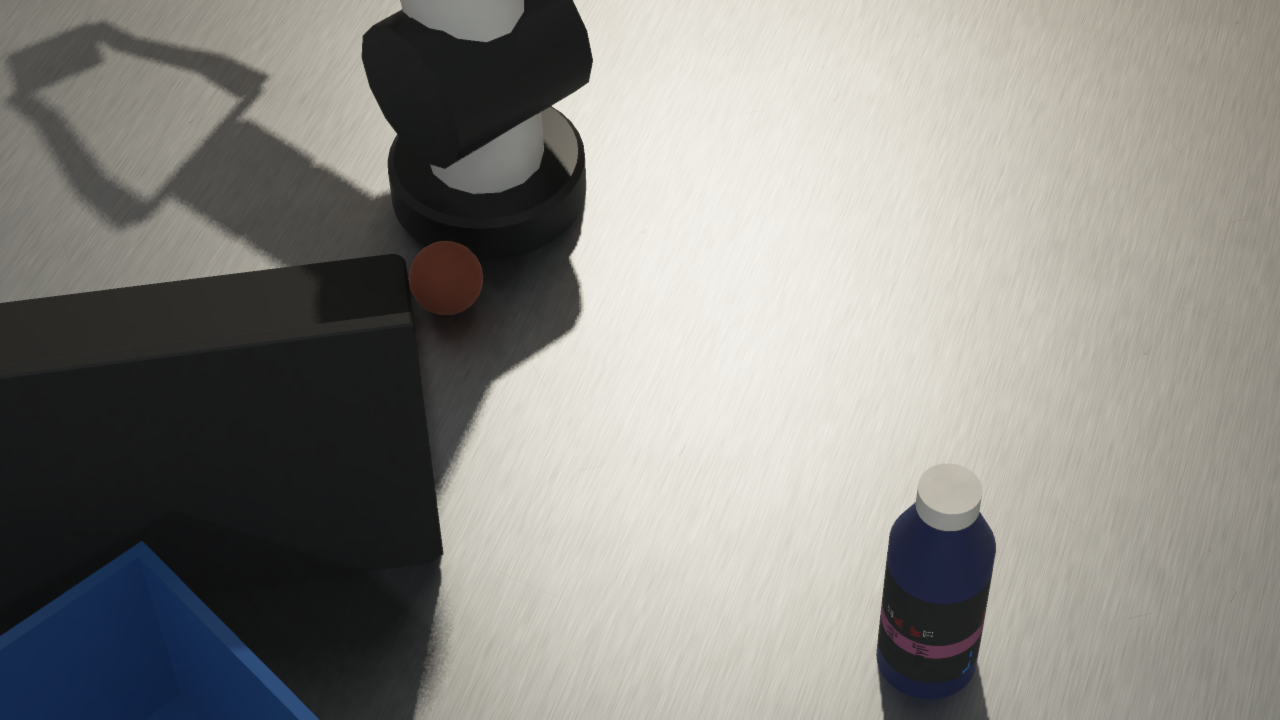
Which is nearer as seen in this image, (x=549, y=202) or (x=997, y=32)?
(x=549, y=202)

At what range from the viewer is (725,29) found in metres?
1.489

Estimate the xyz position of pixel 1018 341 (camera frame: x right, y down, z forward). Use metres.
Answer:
(0.217, -0.011, 1.305)

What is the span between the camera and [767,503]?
4.039 ft

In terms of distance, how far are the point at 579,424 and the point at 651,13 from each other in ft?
1.159

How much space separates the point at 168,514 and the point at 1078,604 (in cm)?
46.8

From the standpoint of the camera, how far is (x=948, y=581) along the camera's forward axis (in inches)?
42.26

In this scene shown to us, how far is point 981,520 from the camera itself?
1076mm

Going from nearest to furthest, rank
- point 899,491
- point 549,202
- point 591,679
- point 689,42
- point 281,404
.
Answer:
1. point 281,404
2. point 591,679
3. point 899,491
4. point 549,202
5. point 689,42

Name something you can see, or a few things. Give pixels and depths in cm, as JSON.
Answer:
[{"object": "laptop", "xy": [215, 431], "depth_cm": 108.0}, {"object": "bottle", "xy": [936, 586], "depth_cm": 107.5}]

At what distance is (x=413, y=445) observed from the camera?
1.116 meters

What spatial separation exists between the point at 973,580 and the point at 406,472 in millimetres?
284

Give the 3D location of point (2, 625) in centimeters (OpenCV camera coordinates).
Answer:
(-33.2, 13.8, 118.6)

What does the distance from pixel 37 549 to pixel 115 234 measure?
0.961ft

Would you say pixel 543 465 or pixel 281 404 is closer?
pixel 281 404

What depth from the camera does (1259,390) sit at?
4.194 ft

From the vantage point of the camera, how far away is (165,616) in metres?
1.089

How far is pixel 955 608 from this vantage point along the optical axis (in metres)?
1.089
